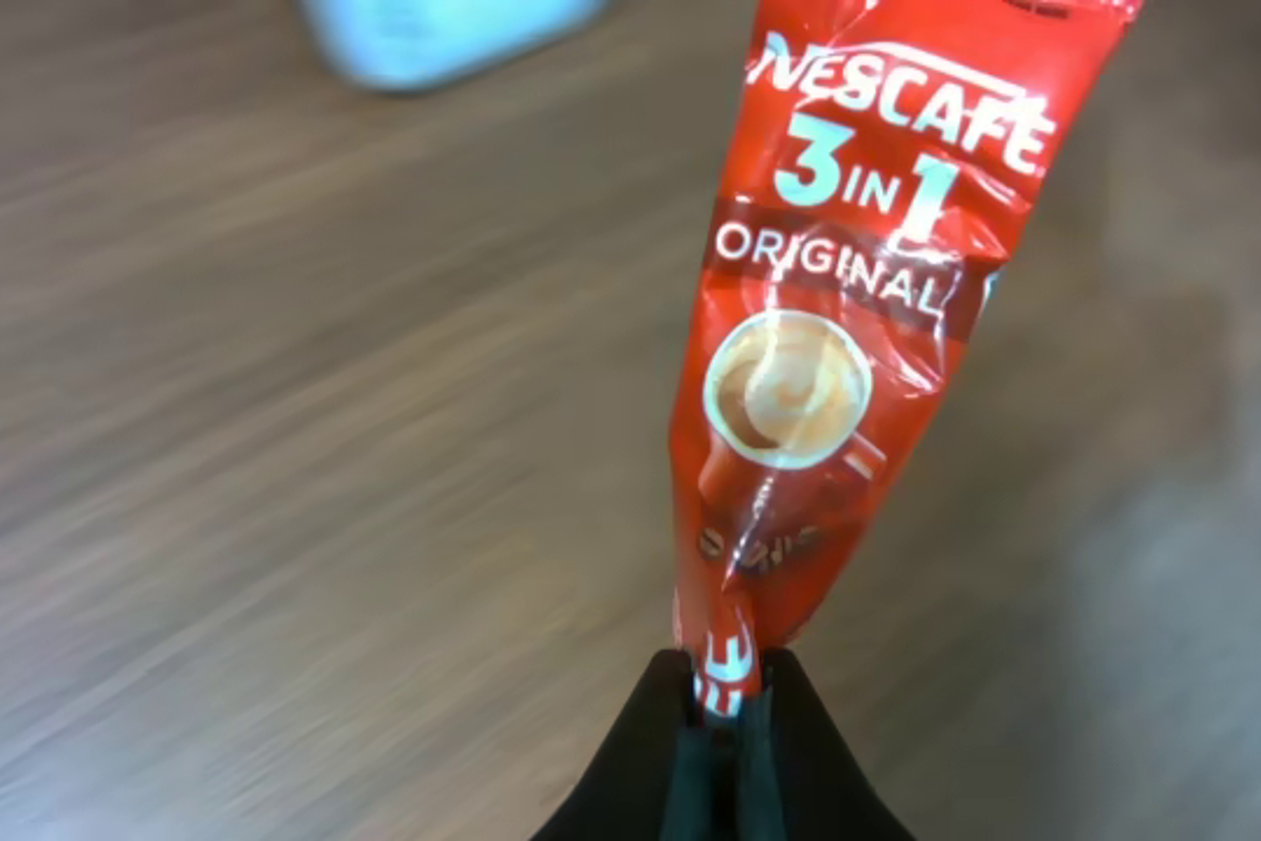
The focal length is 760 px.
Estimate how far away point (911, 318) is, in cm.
7.9
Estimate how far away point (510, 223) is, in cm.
22.7
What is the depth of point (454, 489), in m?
0.19
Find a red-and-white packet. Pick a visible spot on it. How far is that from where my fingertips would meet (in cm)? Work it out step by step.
Where the fingertips would meet: at (719, 692), depth ≈ 9.5 cm
Red-and-white packet: at (909, 94), depth ≈ 7.6 cm
Ahead = object depth − fingertip depth = 7.6 − 9.5 = -1.9 cm
Right of the fingertips ≈ 1.9 cm
Down from the fingertips ≈ -6.7 cm
Total distance = √(ahead² + right² + down²) = √((-1.9)² + 1.9² + (-6.7)²) = 7.2 cm
